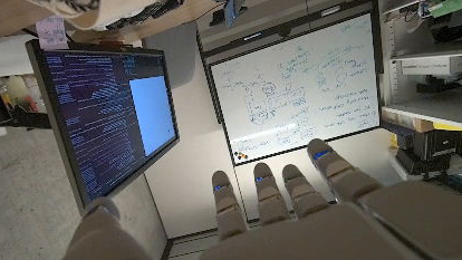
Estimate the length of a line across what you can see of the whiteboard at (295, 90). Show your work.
Physical size ≈ 113.5 cm
Opposite edges: (222, 111), (374, 69)
Size in pixels = sqrt((374 - 222)^2 + (111 - 69)^2) = 158 px
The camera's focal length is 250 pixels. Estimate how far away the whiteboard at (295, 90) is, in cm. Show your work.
Distance from the camera = focal length * physical size / size in pixels = 250 * 113.5 / 158 = 179.6 cm
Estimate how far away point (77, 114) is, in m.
0.589
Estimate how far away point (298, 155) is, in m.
2.305
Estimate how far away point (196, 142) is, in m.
2.335
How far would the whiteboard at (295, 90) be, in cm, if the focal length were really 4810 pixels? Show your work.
Distance from the camera = focal length * physical size / size in pixels = 4810 * 113.5 / 158 = 3455.3 cm
